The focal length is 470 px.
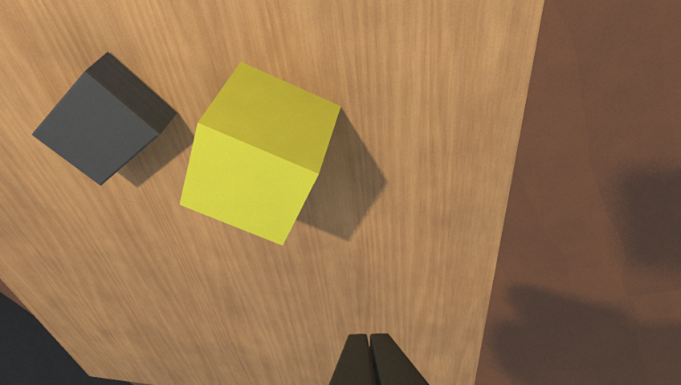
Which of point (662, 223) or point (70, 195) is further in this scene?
point (70, 195)

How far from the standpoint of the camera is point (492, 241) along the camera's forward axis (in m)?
0.279

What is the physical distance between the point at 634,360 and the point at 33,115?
42.2 cm

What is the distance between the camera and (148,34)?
227 millimetres

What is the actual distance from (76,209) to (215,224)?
0.102 meters

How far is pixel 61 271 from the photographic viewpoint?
38.8cm

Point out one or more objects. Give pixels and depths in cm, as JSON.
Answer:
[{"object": "block", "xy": [258, 153], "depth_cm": 19.5}]

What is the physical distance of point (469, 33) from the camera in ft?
0.655

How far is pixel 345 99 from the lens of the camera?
0.232m

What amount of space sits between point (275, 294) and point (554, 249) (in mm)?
196

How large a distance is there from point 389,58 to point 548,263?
0.529 ft

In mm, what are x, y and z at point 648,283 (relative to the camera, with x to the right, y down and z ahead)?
(182, 54, 280)

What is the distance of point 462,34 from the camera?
200mm

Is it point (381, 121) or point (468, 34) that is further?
point (381, 121)

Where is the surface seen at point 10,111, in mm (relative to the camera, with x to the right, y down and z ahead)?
(-193, -48, 277)

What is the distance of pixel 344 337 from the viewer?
37.9 cm

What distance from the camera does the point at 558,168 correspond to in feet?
0.778

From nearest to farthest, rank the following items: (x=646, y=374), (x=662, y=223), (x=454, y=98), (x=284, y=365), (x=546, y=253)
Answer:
(x=454, y=98)
(x=662, y=223)
(x=546, y=253)
(x=646, y=374)
(x=284, y=365)
